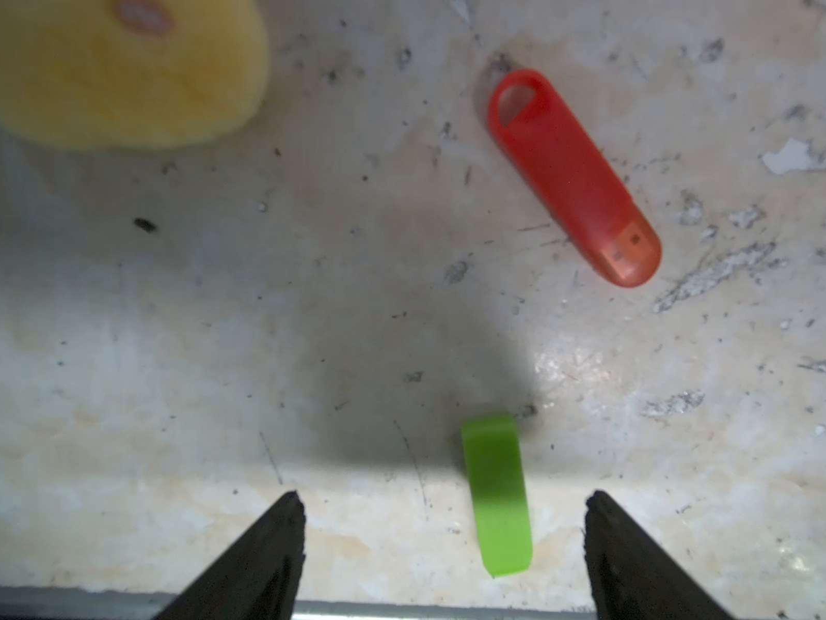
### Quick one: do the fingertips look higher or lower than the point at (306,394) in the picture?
lower

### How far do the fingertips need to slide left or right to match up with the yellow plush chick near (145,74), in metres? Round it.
left 0.06

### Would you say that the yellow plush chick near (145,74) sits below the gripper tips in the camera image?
no

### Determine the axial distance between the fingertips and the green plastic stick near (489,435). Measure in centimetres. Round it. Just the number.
2

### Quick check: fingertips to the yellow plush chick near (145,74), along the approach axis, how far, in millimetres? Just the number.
17

